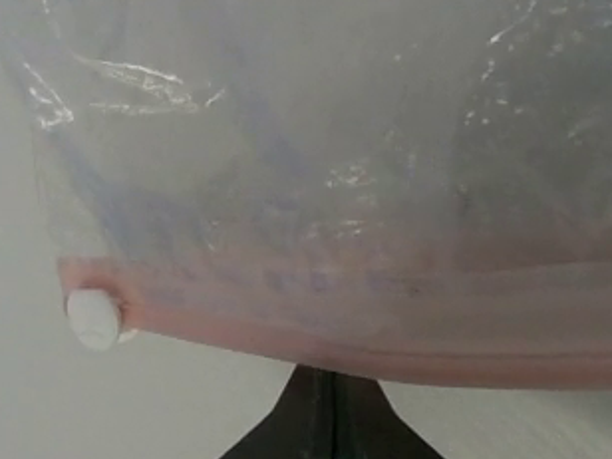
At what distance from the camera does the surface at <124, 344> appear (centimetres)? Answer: 20.7 cm from the camera.
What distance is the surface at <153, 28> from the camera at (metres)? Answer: About 0.176 m.
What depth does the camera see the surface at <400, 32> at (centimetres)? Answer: It's roughly 14.4 cm from the lens.
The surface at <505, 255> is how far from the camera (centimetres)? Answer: Estimated at 14.5 cm.
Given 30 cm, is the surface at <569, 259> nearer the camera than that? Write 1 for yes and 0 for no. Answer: 1
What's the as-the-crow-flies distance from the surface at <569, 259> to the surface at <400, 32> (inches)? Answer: Straight line: 2.0 in.
